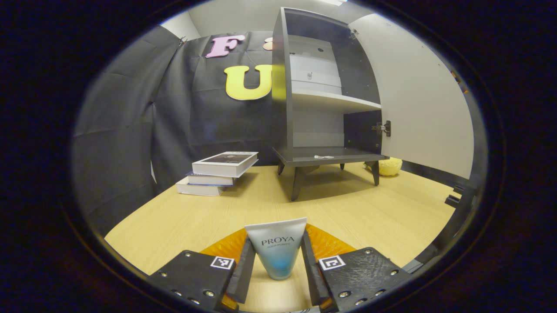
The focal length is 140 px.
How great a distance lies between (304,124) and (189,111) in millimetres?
743

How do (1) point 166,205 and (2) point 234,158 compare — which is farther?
(2) point 234,158

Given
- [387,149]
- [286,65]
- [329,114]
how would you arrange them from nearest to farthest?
[286,65] → [387,149] → [329,114]

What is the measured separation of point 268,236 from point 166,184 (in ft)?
3.364

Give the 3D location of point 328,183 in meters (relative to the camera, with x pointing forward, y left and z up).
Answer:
(0.543, -0.213, -0.121)

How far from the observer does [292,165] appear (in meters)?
0.352

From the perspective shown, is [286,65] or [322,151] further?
[322,151]

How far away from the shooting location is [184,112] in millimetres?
728

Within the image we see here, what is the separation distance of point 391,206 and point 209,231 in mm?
522

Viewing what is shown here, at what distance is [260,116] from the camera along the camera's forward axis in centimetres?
83.2

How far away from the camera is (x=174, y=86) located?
665 millimetres

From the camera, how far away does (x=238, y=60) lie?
2.466ft

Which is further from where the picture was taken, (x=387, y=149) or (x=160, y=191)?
(x=160, y=191)

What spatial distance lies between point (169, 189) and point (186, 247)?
38.4cm

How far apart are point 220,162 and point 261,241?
0.378 m

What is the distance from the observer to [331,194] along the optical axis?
0.450 metres

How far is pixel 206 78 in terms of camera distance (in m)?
0.727

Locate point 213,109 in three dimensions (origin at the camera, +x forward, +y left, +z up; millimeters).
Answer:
(775, 407, 354)

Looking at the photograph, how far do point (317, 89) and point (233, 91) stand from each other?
0.517m

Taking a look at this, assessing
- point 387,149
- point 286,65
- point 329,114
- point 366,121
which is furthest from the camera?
point 329,114

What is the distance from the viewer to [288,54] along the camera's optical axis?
0.300 m

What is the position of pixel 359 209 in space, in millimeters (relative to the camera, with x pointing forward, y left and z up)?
(333, -242, -173)

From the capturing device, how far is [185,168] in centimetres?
78.9
